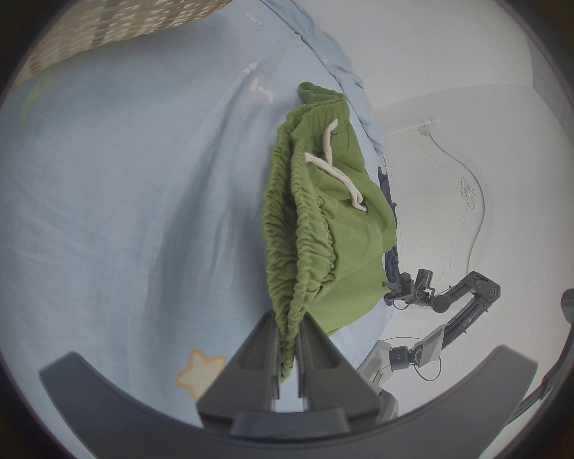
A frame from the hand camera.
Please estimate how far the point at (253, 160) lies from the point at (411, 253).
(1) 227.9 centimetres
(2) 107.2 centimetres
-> 2
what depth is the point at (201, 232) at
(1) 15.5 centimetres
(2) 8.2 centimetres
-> 2
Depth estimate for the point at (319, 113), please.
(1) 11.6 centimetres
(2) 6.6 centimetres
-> 1
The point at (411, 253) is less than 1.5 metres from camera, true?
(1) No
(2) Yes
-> 2
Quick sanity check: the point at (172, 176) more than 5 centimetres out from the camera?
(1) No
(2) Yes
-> 2
